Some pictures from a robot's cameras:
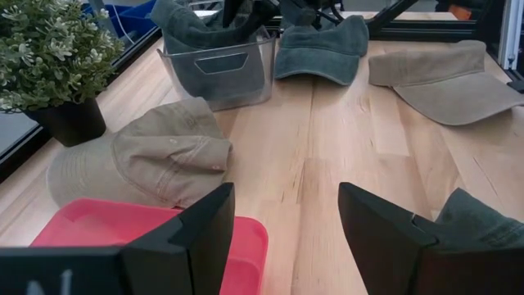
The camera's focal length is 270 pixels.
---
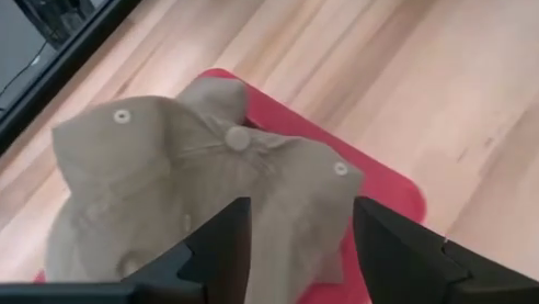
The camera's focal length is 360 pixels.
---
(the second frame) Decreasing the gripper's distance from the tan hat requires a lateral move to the left.
